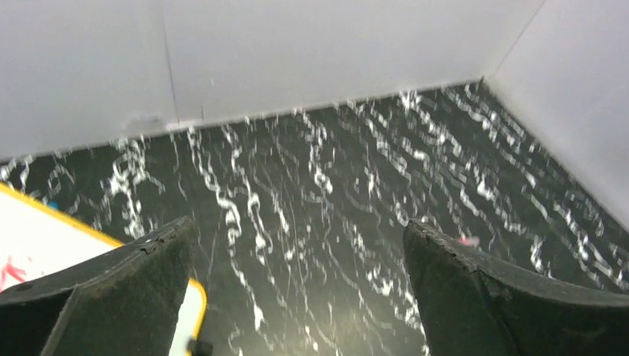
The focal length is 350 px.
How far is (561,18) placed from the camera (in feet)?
2.466

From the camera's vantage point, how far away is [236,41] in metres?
0.542

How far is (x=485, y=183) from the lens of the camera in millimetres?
685

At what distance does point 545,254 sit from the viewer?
61.0cm

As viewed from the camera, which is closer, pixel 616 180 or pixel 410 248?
pixel 410 248

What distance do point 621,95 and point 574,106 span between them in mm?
83

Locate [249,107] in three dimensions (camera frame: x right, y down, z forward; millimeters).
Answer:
(-125, -134, 661)

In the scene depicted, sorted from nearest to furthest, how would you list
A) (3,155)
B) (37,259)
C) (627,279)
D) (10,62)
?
(37,259) → (10,62) → (3,155) → (627,279)

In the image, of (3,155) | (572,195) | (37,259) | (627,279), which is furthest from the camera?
(572,195)

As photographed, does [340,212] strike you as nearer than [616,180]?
Yes

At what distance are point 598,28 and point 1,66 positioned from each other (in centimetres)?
100.8

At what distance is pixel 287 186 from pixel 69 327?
0.524 meters

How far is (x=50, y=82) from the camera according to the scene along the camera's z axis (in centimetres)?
46.7

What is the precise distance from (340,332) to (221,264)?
190mm

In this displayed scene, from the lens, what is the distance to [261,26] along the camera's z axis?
0.541 metres

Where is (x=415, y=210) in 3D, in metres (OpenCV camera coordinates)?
(0.178, 0.057, 0.614)

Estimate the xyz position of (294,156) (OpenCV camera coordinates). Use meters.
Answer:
(-0.036, -0.039, 0.633)

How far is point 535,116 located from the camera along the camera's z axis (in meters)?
0.844

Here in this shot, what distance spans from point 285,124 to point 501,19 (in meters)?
0.530

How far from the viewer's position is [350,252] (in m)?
0.539

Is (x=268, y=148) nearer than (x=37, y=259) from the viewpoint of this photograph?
No

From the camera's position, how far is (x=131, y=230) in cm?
49.1

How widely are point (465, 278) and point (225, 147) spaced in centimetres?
56.5
